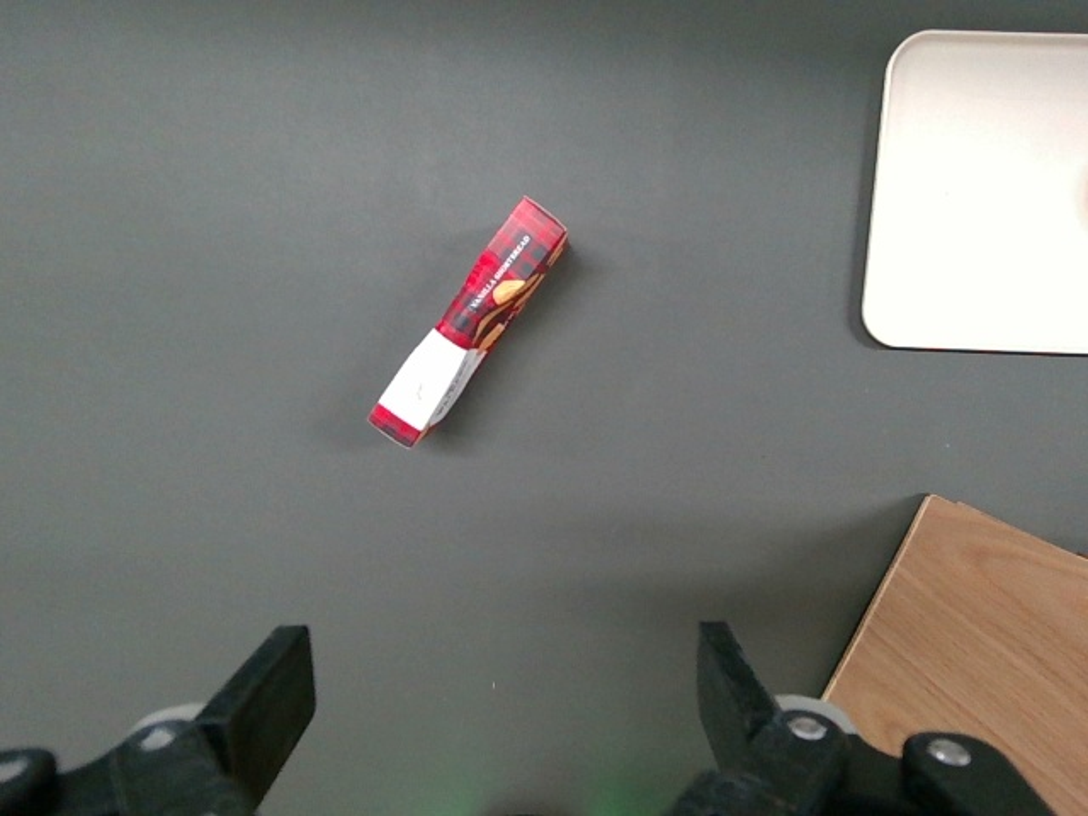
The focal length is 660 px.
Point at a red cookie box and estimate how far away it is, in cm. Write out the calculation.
Location: (471, 318)
Edge pixels: (390, 437), (549, 214)
Size in the image = √((549 - 390)² + (437 - 214)²) = 274 px
True size ≈ 20.6 cm
Distance = focal length × true size / size in the image = 660 × 20.6 / 274 = 49.6 cm
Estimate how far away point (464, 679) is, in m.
0.644
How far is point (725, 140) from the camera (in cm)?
57.5
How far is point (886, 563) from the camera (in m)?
0.626
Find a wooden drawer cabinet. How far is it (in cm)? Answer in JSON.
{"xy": [985, 646], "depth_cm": 48.6}
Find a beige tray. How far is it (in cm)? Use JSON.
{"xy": [985, 186], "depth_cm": 57.7}
